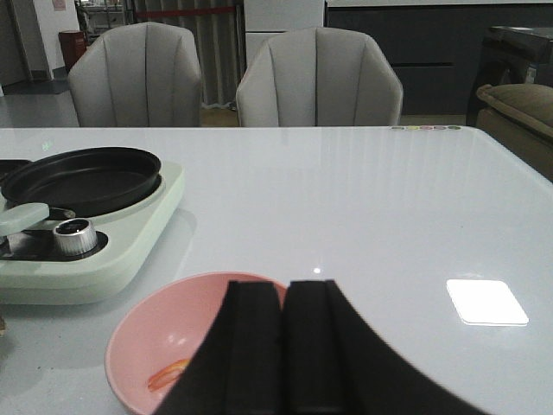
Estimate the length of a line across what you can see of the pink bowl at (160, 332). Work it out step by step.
True size ≈ 12.6 cm
Opposite edges: (110, 386), (246, 273)
Apparent size = √((246 − 110)² + (386 − 273)²) = 177 px
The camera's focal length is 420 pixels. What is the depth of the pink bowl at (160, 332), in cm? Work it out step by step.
Distance from the camera = focal length × true size ÷ apparent size = 420 × 12.6 ÷ 177 = 29.9 cm
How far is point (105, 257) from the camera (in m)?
0.36
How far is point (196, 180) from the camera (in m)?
0.66
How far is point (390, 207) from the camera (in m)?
0.56
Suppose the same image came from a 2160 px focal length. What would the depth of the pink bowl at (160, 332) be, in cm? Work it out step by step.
Distance from the camera = focal length × true size ÷ apparent size = 2160 × 12.6 ÷ 177 = 153.8 cm
